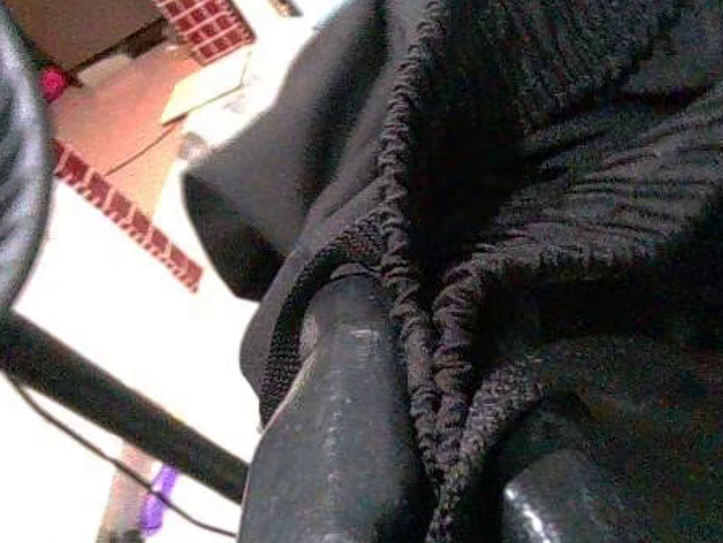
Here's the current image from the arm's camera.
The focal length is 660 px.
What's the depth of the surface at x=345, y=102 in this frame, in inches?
around 7.3 in
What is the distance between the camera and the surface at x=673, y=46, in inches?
around 4.0 in
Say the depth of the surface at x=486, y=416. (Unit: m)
around 0.058 m
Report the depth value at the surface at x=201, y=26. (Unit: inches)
around 65.7 in
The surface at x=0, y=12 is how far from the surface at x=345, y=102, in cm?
around 21.6 cm
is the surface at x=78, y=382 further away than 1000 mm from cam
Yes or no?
no
